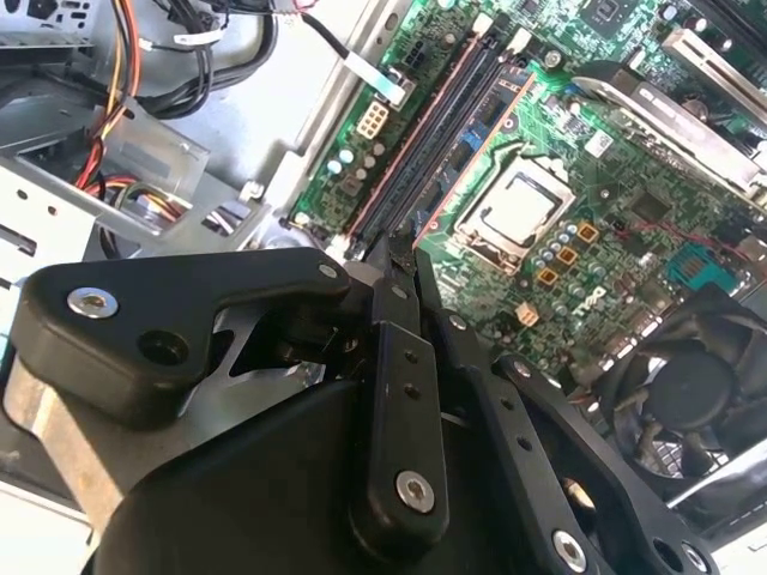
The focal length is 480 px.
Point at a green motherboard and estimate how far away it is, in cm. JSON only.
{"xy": [635, 242], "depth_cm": 30.4}
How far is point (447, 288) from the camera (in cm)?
32.9
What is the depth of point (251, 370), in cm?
10.2
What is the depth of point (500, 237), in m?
0.30
